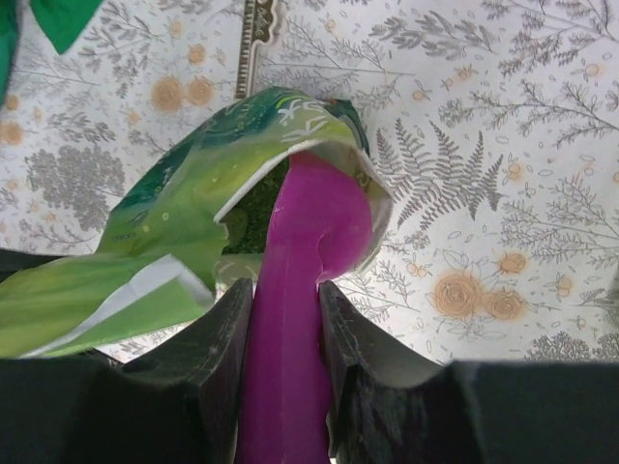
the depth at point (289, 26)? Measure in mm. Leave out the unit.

408

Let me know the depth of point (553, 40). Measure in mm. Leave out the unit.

352

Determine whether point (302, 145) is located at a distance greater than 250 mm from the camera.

No

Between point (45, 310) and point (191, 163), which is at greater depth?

point (191, 163)

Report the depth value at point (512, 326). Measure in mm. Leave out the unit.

388

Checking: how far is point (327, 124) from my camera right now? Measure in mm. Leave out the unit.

218

